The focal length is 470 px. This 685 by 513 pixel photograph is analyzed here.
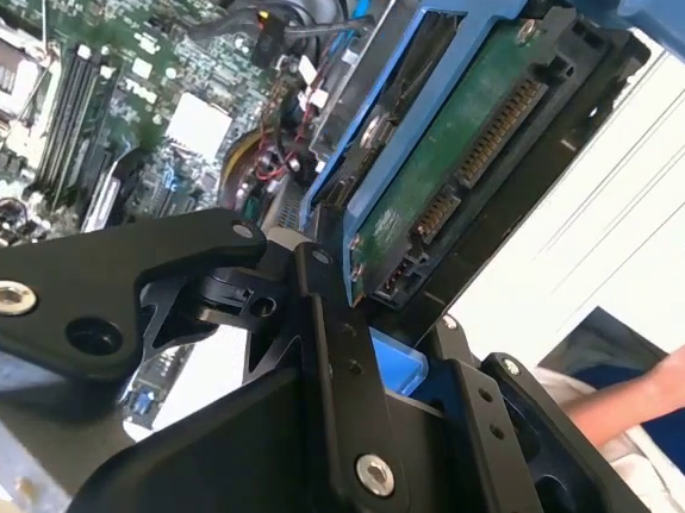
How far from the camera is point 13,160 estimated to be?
0.44 metres

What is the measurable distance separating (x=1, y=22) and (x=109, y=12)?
84mm

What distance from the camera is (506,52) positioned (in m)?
0.11

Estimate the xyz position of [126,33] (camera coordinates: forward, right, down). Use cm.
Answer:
(38.9, -17.8, -18.4)

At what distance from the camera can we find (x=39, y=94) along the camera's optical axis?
409 mm

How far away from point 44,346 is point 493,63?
0.10 metres

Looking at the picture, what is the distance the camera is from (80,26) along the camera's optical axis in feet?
1.27

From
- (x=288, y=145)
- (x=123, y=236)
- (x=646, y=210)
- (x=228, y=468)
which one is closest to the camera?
(x=228, y=468)

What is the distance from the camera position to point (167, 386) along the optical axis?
410 mm

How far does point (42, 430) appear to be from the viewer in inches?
2.41

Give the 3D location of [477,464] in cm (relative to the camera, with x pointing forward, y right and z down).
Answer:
(7.9, 2.3, 3.5)

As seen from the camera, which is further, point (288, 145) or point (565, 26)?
point (288, 145)

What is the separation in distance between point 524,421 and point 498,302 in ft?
1.49

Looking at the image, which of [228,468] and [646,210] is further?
[646,210]

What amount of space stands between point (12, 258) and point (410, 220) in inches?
3.14

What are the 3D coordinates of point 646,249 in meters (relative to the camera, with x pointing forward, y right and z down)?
(0.510, 0.332, -0.008)

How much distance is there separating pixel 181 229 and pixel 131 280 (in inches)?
0.86

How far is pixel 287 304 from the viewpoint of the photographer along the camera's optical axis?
4.20 inches

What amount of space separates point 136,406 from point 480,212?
0.39 m

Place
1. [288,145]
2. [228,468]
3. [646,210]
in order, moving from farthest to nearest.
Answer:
1. [646,210]
2. [288,145]
3. [228,468]

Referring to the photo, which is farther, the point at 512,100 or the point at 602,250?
the point at 602,250

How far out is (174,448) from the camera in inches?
2.47

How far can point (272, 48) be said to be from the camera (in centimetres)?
39.6
